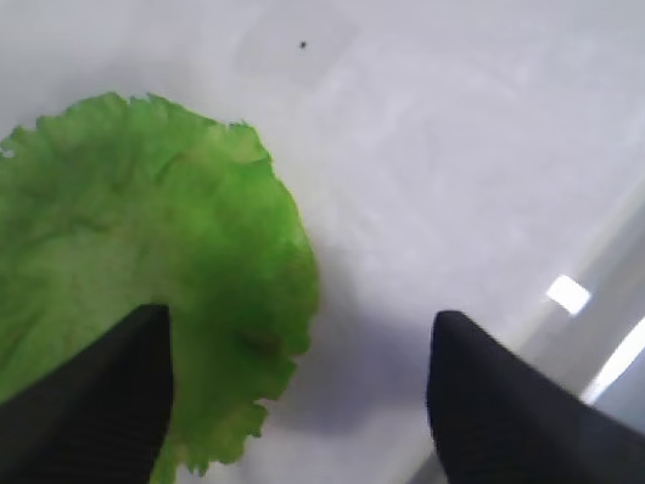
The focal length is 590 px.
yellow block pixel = not in frame
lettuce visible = yes
